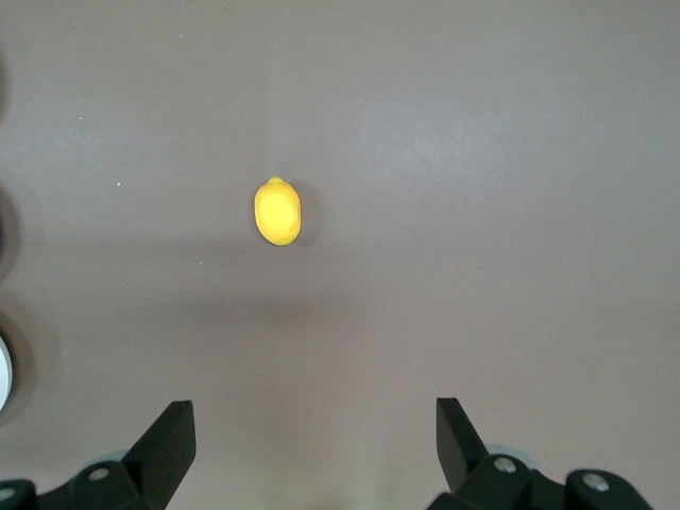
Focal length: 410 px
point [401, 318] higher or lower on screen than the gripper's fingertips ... higher
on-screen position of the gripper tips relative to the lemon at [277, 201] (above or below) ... below
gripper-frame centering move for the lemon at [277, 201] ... left 6.8 centimeters, then up 8.8 centimeters
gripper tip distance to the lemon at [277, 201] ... 39.1 centimeters
